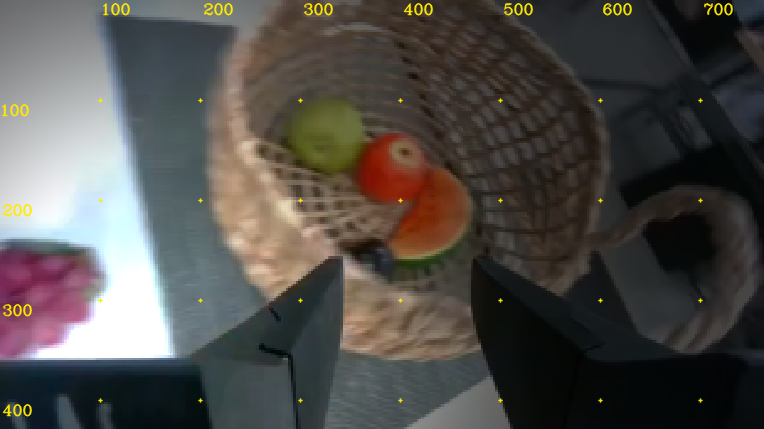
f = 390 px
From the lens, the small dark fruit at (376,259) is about 37.4 cm away.
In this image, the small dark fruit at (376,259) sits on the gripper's left.
